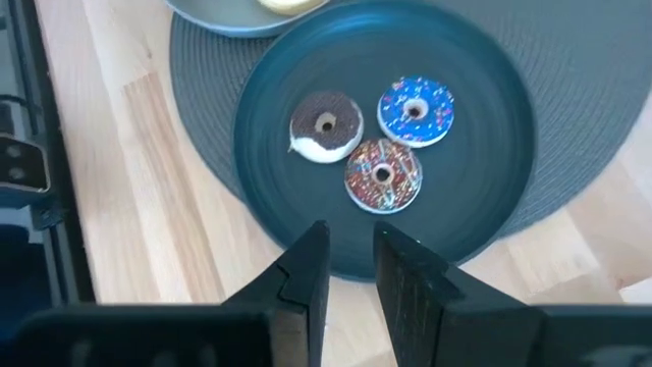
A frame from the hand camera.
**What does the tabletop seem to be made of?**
Light-coloured wood

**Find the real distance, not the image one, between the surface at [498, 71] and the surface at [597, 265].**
about 0.136 m

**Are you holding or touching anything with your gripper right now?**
No, my gripper's fingers are apart with nothing between them.

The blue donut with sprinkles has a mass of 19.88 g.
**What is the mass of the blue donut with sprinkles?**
The blue donut with sprinkles has a mass of 19.88 g.

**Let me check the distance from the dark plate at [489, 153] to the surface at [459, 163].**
about 0.020 m

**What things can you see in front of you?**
I can see three toy-like donuts on a dark plate, a round grey placemat, part of a bowl with something pale yellow in it, and a wooden tabletop.

